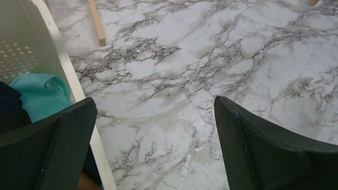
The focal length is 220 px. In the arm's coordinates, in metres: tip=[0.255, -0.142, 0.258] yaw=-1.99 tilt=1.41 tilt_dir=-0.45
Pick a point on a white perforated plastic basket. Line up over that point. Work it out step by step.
White perforated plastic basket: pixel (16, 43)
Where the gripper would land: (136, 161)
Offset right in the picture ~ -0.176 m
Offset up in the picture ~ 0.131 m
Picture right, in the arm's axes = (cos(yaw), sin(yaw)) = (cos(-1.99), sin(-1.99)) = (-0.407, -0.913)
Picture up, in the arm's axes = (-sin(yaw), cos(yaw)) = (0.913, -0.407)
Move = offset right * picture right + offset up * picture up = -0.176 * (-0.407, -0.913) + 0.131 * (0.913, -0.407) = (0.191, 0.107) m
Goal = tip + move = (0.255, -0.142) + (0.191, 0.107) = (0.446, -0.035) m
Distance to move = sqrt(0.191**2 + 0.107**2) = 0.219 m
Lined up before the move (within 0.02 m)? 0.219 >= 0.02, so no
